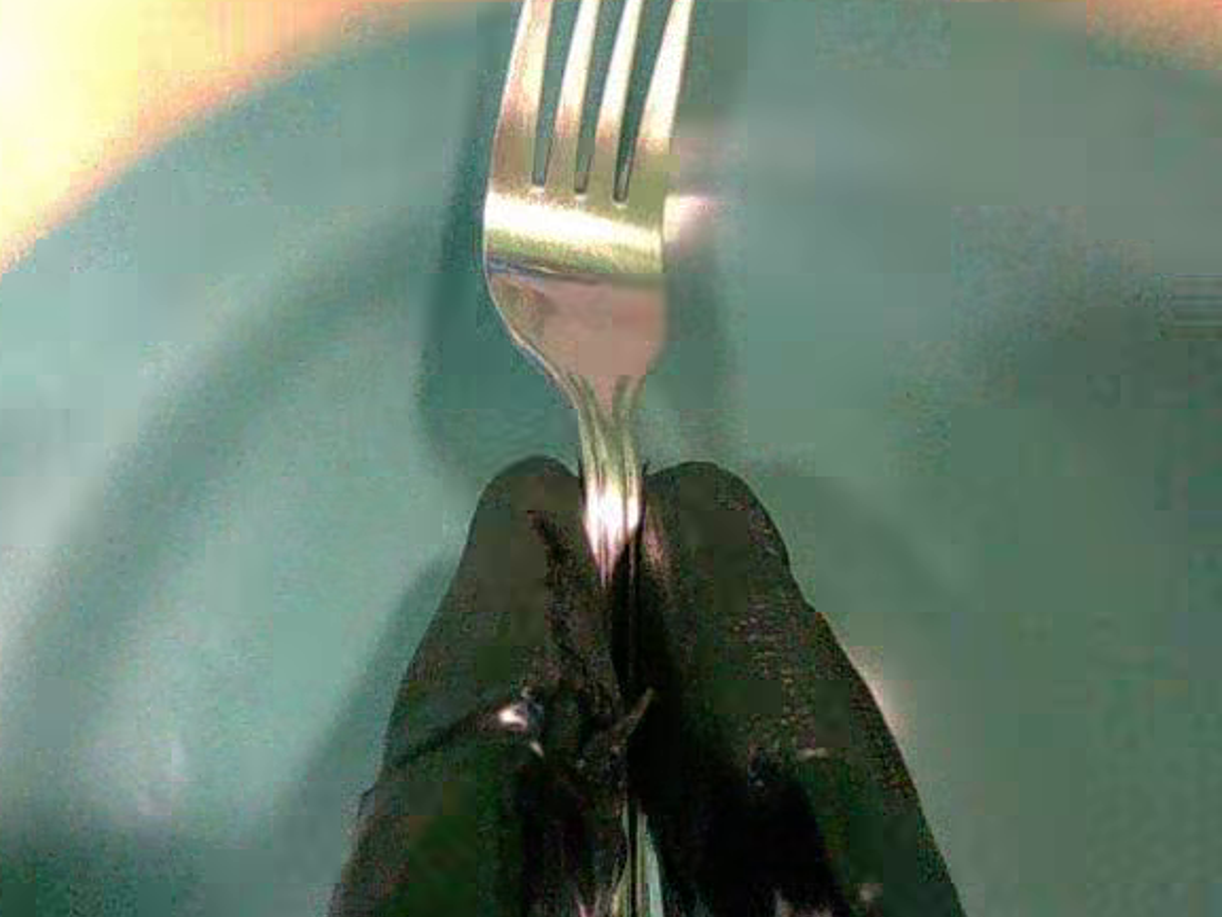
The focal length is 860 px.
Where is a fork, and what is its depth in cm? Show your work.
Location: (570, 225)
Edges: (482, 243), (662, 260)
Span in the image = √((662 − 482)² + (260 − 243)²) = 181 px
Real span ≈ 2.4 cm
Distance = focal length × real span ÷ span in the image = 860 × 2.4 ÷ 181 = 11.4 cm
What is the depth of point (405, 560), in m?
0.108
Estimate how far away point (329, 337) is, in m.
0.114
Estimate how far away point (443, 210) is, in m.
0.115
